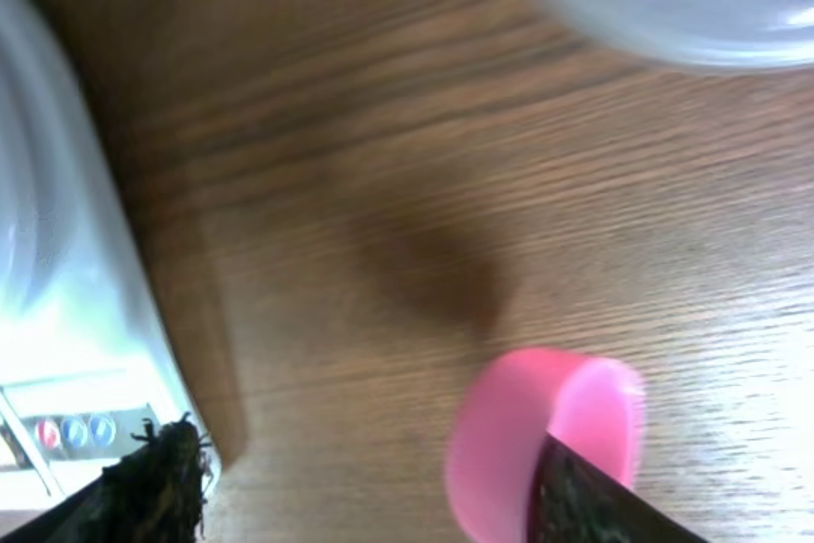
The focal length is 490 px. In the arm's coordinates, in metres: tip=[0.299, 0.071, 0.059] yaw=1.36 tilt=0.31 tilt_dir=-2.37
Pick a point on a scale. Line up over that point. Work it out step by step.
Scale: at (30, 364)
Where the gripper would land: (420, 325)
Error right in the picture: about -0.140 m
Error up in the picture: about -0.022 m
Picture right, in the arm's axes = (cos(yaw), sin(yaw)) = (cos(1.36), sin(1.36)) = (0.209, 0.978)
Picture up, in the arm's axes = (-sin(yaw), cos(yaw)) = (-0.978, 0.209)
Move = error right * picture right + error up * picture up = -0.140 * (0.209, 0.978) + (-0.022) * (-0.978, 0.209) = (-0.008, -0.142) m
Target = tip + move = (0.299, 0.071) + (-0.008, -0.142) = (0.291, -0.071) m
Distance to move = sqrt((-0.008)^2 + (-0.142)^2) = 0.142 m
Lined up already (within 0.02 m)? 0.142 >= 0.02, so no
